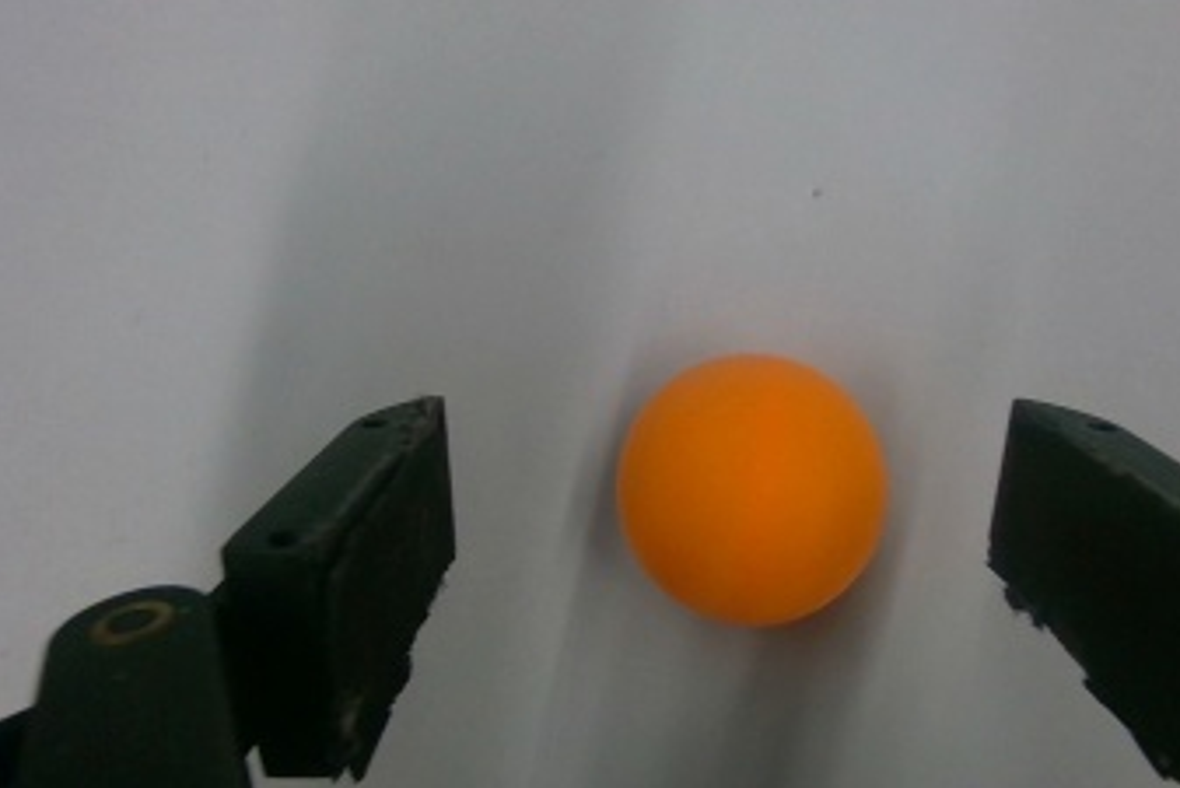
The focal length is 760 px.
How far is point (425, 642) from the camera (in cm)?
15.3
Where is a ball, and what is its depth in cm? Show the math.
Pixel: (754, 492)
Opposite edges: (752, 355), (752, 625)
Span in the image = 625 - 355 = 270 px
Real span ~ 4.1 cm
Depth = focal length * real span / span in the image = 760 * 4.1 / 270 = 11.5 cm
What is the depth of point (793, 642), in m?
0.142
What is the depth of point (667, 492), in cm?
11.1
